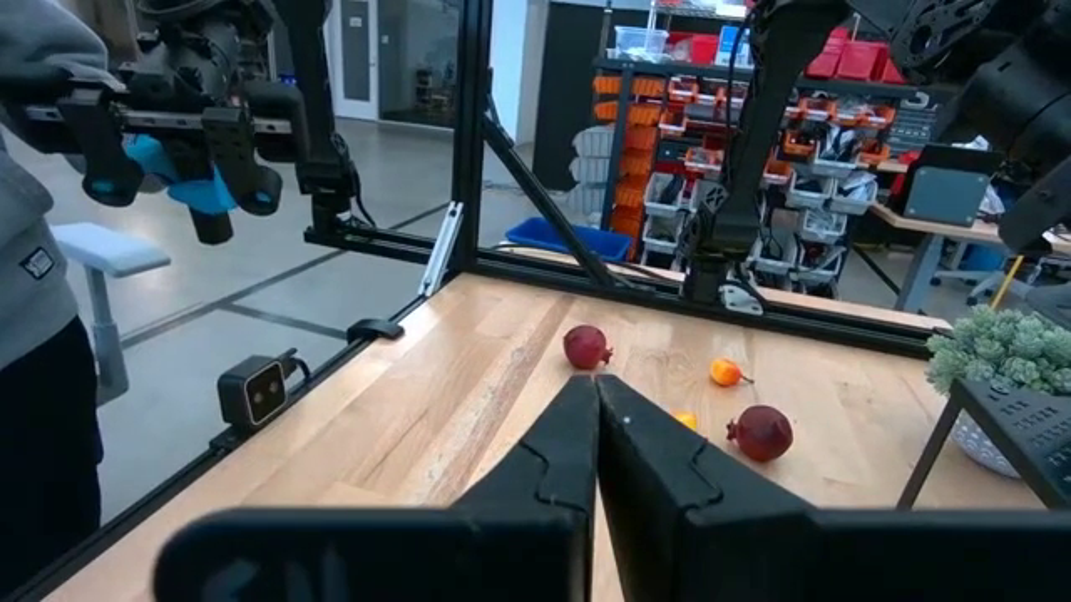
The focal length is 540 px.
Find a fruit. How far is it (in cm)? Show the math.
Location: (760, 432)
Edges: (743, 451), (781, 413)
Size in pixels = √((781 - 743)² + (451 - 413)²) = 54 px
Physical size ≈ 4.7 cm
Depth = focal length × physical size / size in pixels = 540 × 4.7 / 54 = 47.0 cm
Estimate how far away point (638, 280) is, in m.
0.835
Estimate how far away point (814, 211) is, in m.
2.205
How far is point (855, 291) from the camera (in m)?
3.205
